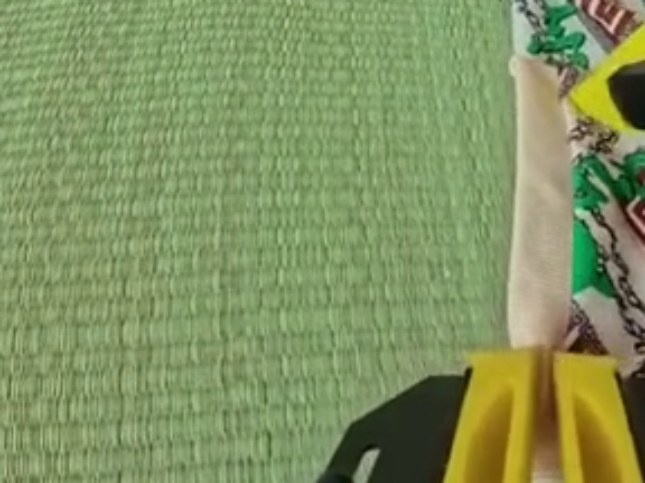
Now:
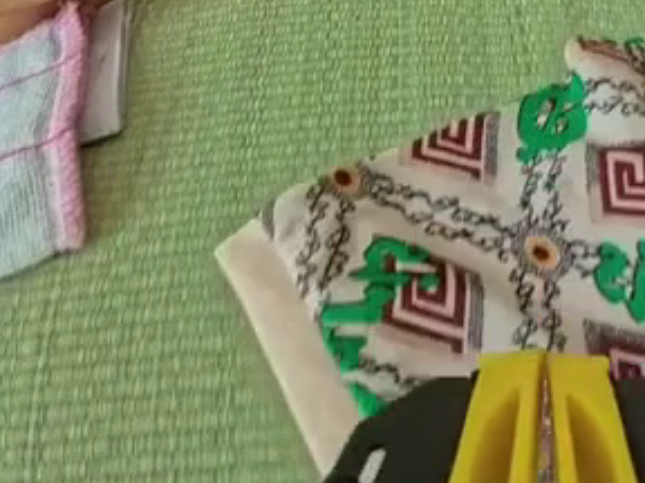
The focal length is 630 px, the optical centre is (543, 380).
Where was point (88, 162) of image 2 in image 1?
out of view
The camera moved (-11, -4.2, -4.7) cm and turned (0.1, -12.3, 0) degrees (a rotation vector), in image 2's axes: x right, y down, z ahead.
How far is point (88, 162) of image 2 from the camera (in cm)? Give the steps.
Same point in image 1: out of view, so can't triangulate
Depth ≈ 26.5 cm
